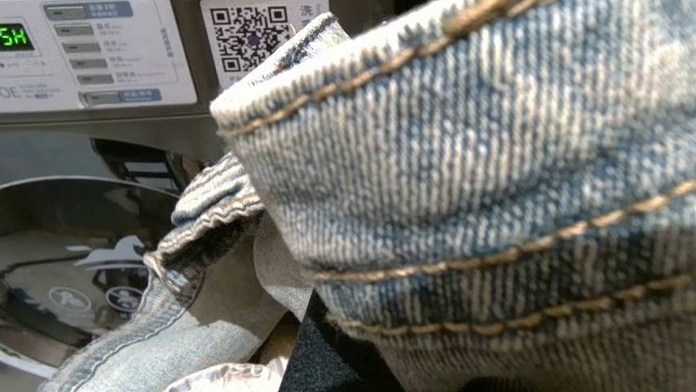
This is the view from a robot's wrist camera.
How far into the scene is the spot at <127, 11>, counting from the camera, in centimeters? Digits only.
39.9
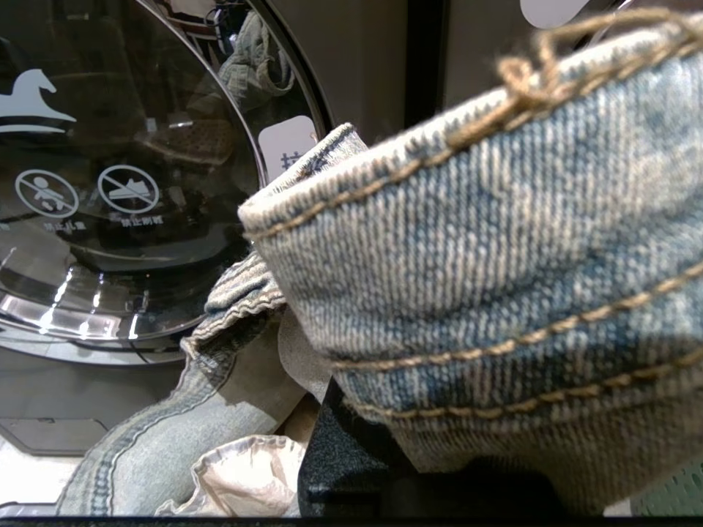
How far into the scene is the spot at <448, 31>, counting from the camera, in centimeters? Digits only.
37.1
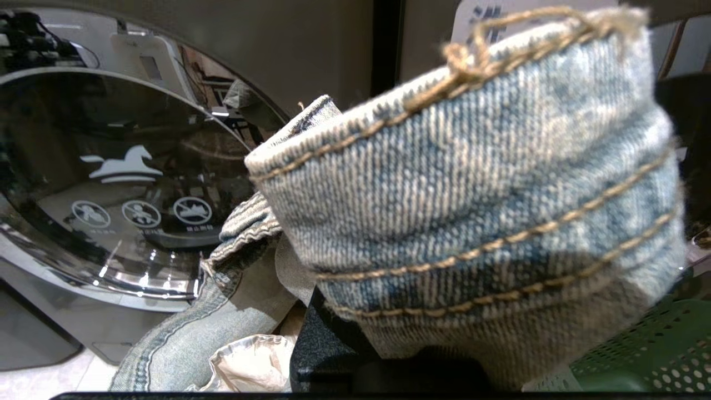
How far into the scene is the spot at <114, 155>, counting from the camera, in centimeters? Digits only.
46.9
